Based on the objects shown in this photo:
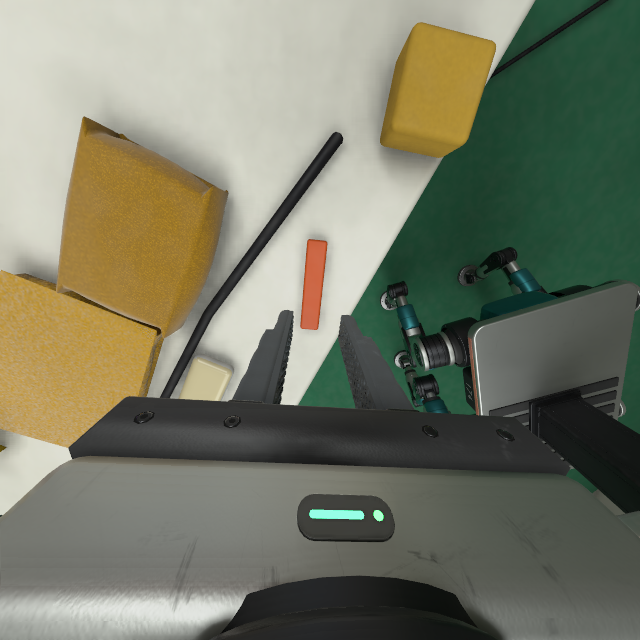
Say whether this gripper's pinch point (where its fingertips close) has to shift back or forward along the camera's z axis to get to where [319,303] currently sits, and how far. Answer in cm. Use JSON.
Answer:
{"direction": "forward", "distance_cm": 16.3}

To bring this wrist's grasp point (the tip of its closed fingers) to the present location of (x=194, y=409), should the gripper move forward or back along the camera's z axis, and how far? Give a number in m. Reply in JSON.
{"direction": "back", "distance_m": 0.138}

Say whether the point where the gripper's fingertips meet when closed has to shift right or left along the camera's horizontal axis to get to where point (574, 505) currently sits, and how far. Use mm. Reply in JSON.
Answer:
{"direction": "right", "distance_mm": 61}

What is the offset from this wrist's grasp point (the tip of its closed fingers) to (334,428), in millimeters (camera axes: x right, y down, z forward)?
(7, 27, -139)

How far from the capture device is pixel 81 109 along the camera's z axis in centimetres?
28.9

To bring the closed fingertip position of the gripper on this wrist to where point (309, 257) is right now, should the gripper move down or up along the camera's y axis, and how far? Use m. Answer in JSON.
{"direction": "up", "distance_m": 0.096}

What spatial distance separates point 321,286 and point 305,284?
2.5 centimetres

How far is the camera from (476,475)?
0.06 metres

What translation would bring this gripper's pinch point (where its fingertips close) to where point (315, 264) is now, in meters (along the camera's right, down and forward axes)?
(-0.004, -0.087, 0.142)

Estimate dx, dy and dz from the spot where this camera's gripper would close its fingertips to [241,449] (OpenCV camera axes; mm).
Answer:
(-17, 28, -149)

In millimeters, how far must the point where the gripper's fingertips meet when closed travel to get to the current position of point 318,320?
173

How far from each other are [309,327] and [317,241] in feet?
0.44

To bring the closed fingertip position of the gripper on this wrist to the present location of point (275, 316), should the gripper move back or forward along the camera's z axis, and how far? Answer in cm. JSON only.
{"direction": "forward", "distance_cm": 18.0}

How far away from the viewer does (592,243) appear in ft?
3.59

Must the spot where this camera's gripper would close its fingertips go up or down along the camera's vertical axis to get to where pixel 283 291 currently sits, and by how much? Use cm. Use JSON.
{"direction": "up", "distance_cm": 5.0}

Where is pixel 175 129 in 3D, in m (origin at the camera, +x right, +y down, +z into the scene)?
(-0.182, -0.240, 0.299)

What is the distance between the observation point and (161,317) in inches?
12.63

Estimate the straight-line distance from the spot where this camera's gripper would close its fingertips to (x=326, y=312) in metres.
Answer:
0.18

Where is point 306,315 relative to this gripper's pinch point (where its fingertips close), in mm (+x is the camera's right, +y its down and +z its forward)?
(-18, -12, 169)

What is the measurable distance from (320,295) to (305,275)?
38 millimetres
